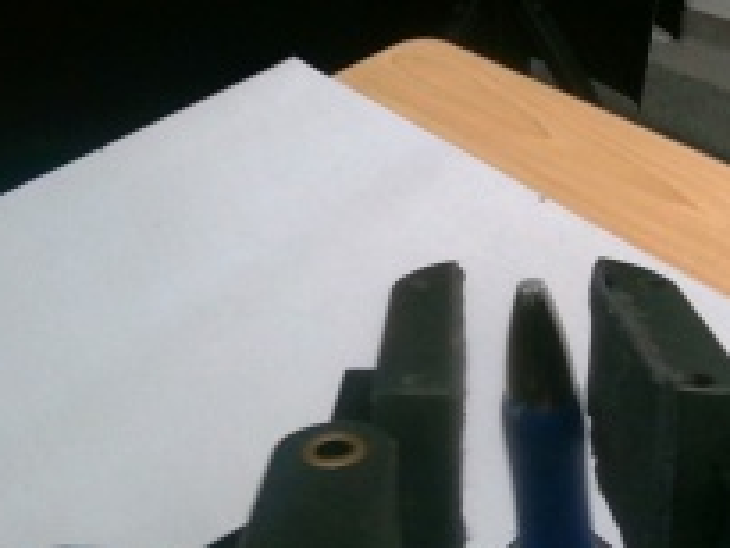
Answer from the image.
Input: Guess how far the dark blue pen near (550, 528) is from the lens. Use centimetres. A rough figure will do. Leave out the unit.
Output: 10
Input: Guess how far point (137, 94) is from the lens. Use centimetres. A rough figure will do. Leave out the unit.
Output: 98
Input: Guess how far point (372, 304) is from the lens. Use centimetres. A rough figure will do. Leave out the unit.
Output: 31
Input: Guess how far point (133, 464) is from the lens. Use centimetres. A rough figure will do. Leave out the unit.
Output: 27
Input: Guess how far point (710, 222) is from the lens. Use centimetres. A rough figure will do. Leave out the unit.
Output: 34
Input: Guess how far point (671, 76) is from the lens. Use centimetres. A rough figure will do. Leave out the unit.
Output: 166
